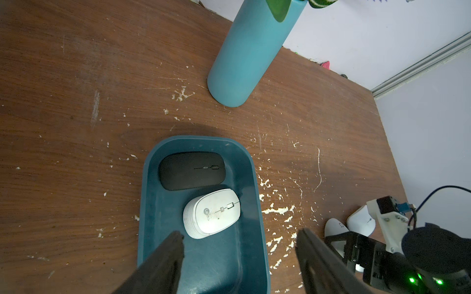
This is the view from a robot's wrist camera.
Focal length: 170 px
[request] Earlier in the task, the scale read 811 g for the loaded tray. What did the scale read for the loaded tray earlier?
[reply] The scale read 811 g.
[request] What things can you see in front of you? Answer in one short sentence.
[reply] I see a wooden table with a teal tray holding a dark block and a rounded white item, a light-blue cylinder with something green at its top, and some black and white equipment with a cable.
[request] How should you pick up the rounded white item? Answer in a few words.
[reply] Grip its sides gently from above.
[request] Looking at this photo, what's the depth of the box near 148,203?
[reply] 210mm.
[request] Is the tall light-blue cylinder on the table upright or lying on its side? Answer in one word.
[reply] Upright
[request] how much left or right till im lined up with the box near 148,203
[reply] 113mm to the left.
